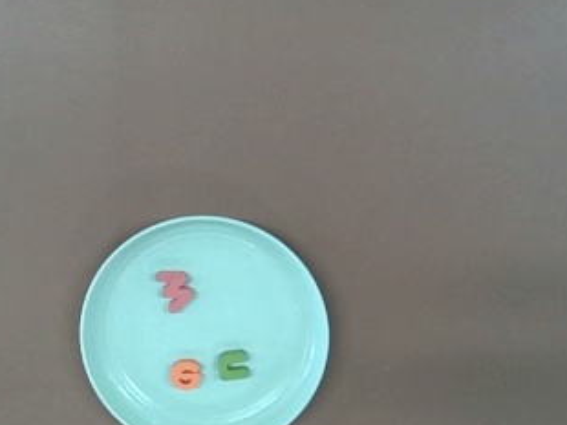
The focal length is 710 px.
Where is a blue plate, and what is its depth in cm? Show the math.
Location: (203, 319)
Edge pixels: (81, 335), (328, 335)
Apparent size = 328 - 81 = 247 px
True size ≈ 19.8 cm
Distance from the camera = focal length · true size / apparent size = 710 · 19.8 / 247 = 56.9 cm
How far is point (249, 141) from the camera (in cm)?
55.8
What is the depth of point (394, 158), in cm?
55.5
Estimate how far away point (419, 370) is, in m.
0.584
